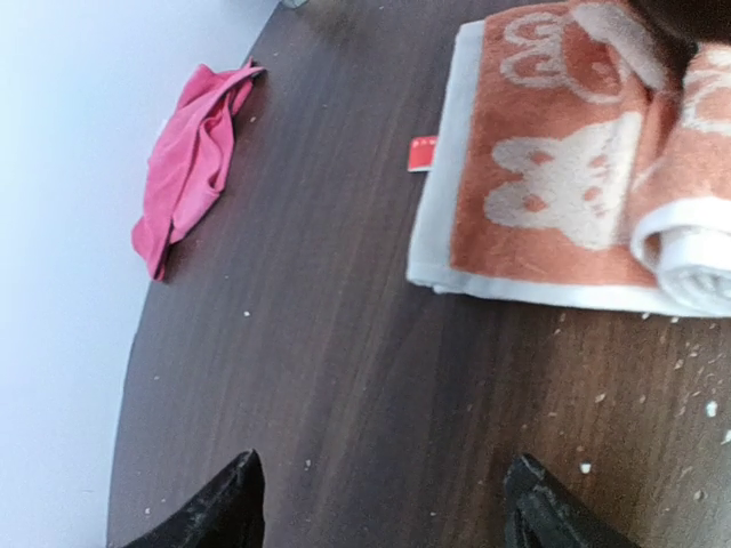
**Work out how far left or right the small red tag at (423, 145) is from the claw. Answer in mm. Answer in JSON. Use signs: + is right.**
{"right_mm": 21}

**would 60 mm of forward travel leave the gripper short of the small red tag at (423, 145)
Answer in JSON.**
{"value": true}

